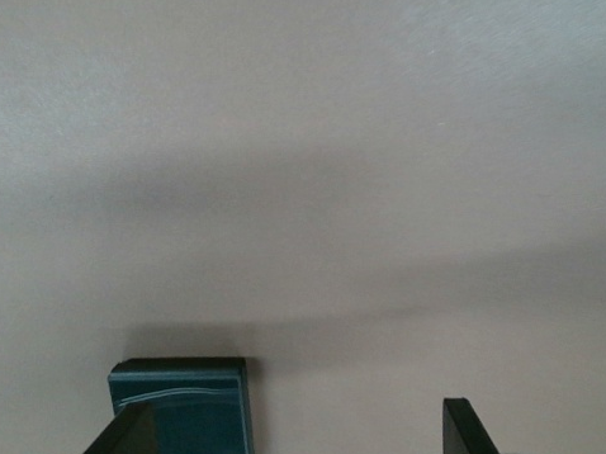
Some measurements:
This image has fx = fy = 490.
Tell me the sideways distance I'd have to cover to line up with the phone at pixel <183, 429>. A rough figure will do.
Roughly 7 cm to the left.
